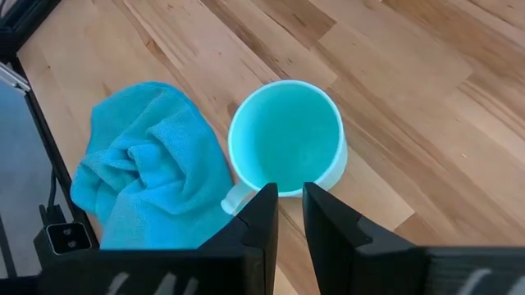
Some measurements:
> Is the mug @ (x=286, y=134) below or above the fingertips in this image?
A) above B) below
A
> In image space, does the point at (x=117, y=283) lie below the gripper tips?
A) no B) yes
B
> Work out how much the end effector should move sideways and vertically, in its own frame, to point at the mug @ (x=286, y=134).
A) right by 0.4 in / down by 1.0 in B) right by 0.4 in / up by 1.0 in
A
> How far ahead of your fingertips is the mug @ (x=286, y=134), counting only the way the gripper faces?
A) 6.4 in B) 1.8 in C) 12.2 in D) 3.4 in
A
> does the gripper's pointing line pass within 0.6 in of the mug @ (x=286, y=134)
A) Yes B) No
B
